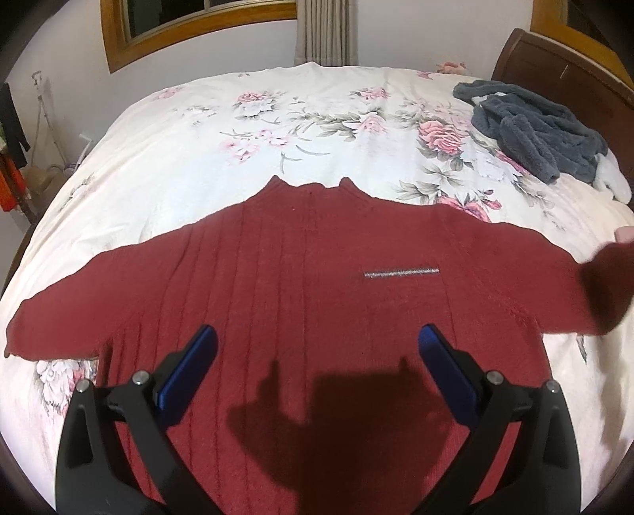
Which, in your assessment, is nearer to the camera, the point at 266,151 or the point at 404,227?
the point at 404,227

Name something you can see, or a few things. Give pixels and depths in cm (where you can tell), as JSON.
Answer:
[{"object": "floral bedspread", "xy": [317, 130], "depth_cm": 47.2}, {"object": "dark red ribbed sweater", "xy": [300, 285], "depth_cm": 24.5}, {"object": "grey fleecy garment", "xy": [531, 130]}, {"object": "wooden headboard", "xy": [563, 67]}, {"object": "wood-framed window", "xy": [198, 23]}]

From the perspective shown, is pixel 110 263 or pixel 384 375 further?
pixel 110 263

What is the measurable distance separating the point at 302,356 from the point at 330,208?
7.55 inches

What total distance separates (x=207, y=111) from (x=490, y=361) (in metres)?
0.85

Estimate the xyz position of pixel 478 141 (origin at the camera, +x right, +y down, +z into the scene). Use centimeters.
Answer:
(38.7, -28.9, 44.4)

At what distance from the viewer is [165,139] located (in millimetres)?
495

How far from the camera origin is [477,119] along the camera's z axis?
0.51 meters

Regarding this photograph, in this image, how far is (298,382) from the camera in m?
0.18

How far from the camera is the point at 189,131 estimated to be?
1.672ft

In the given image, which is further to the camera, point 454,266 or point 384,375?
point 454,266

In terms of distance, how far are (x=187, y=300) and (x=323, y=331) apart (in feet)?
0.48

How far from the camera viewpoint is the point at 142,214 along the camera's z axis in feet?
1.09

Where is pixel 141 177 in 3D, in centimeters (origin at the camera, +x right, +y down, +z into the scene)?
(-38.2, -17.9, 39.9)

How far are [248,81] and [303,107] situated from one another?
0.42 m

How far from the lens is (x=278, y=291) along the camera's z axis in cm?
24.0

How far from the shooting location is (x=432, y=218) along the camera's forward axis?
0.29 m

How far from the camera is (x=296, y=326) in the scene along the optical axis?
0.707 ft
